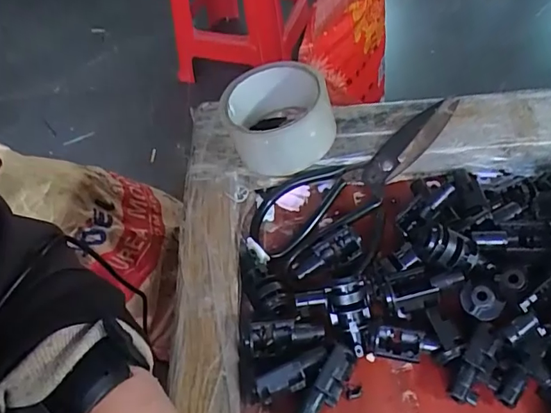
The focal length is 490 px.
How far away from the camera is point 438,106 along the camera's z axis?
1.321 feet

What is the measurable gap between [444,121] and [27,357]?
33.9 centimetres

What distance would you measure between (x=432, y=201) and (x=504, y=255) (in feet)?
0.218

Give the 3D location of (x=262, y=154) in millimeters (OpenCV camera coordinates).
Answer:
(-11, -45, 416)

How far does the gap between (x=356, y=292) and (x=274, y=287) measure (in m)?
0.057

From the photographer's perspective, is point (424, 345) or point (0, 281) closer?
point (0, 281)

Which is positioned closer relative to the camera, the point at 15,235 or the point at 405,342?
the point at 15,235

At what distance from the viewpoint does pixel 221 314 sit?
339mm

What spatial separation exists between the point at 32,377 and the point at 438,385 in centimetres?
23.6

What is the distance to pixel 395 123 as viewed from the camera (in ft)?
1.369

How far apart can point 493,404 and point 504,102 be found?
0.844 feet

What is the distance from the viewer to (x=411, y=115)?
1.360ft

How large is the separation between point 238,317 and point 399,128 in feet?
0.676

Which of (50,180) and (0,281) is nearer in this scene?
(0,281)

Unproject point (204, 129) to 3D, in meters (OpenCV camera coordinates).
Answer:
(-0.067, -0.072, 0.454)

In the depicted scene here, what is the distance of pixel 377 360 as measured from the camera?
327 millimetres

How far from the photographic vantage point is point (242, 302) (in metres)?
0.345

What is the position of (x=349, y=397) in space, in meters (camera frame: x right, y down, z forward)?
(0.047, 0.121, 0.313)

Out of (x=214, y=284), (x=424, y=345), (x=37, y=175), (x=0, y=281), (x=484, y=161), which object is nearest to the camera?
(x=0, y=281)

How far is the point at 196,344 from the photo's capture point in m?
0.327

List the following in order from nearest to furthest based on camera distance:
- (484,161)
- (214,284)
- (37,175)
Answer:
1. (214,284)
2. (484,161)
3. (37,175)

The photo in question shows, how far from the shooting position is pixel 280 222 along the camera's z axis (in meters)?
0.401

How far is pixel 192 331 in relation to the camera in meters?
0.333
